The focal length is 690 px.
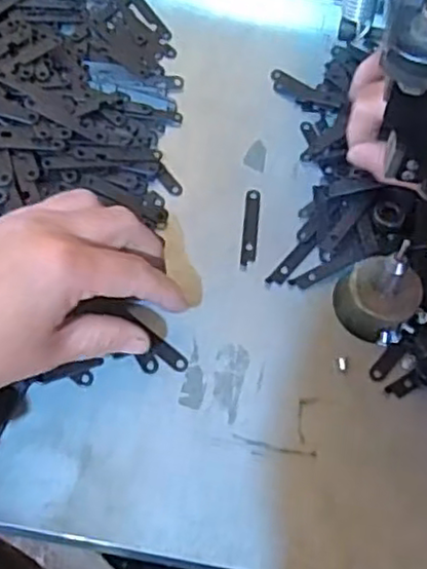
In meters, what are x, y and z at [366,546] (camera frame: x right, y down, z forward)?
(0.073, 0.123, 0.326)

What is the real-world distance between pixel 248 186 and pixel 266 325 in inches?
3.71

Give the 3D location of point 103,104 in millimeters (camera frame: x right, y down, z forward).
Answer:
(-69, -113, 432)

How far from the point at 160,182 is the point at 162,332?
3.90 inches

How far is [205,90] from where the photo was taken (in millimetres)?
457

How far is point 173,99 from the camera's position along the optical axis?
0.45 metres

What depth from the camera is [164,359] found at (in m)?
0.37

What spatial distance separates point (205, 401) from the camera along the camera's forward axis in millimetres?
357

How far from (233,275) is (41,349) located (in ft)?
0.43

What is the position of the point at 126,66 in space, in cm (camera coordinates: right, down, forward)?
(-5.7, -14.6, 45.8)

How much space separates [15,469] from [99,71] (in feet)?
0.84

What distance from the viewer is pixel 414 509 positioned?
1.093ft

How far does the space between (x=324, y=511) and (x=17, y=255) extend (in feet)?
0.61

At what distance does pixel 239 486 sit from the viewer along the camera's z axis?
33.6 cm

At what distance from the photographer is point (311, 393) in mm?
360

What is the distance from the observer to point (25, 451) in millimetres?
341

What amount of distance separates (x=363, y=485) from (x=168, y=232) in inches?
6.98

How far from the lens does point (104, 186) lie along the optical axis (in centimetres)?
40.7
